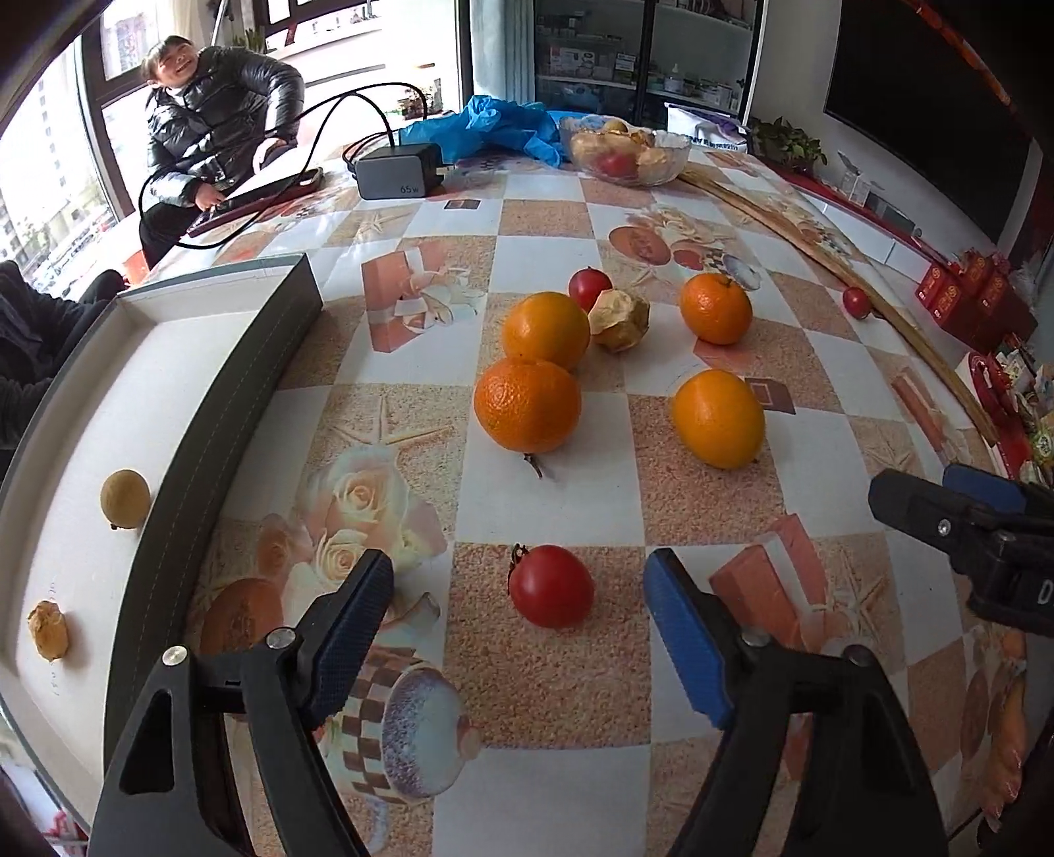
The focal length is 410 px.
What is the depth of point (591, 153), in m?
0.270
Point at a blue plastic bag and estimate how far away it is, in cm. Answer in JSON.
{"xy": [488, 120], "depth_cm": 27.4}
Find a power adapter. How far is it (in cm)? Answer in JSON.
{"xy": [408, 171], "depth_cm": 25.2}
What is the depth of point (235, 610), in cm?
10.9
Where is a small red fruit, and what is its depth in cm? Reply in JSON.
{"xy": [551, 584], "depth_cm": 10.1}
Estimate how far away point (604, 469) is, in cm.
14.2
